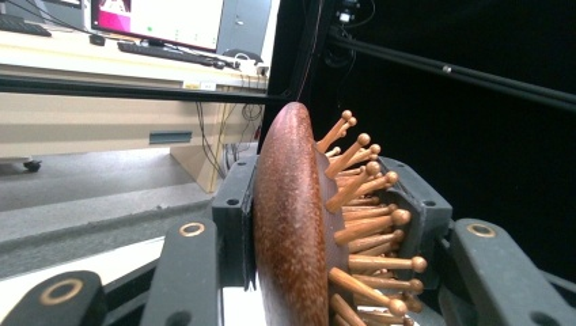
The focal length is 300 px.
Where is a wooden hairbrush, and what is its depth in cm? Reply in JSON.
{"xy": [299, 224], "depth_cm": 7.0}
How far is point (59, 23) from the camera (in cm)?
134.0
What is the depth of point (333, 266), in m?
0.080
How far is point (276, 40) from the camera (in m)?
1.273
